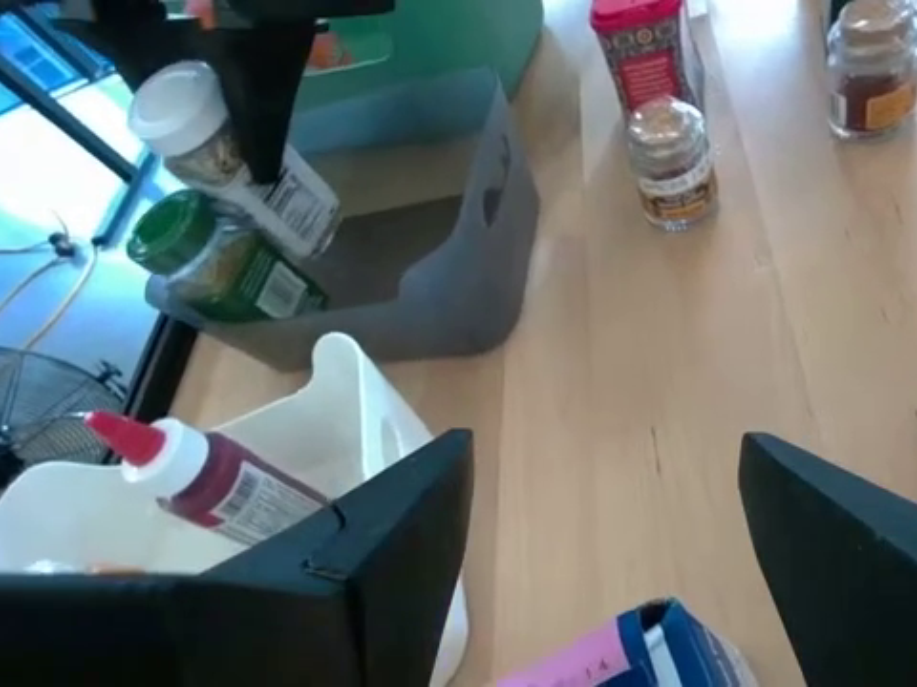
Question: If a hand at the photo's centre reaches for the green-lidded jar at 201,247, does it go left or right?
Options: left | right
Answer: left

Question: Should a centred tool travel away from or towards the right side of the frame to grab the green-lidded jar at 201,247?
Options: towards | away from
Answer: away from

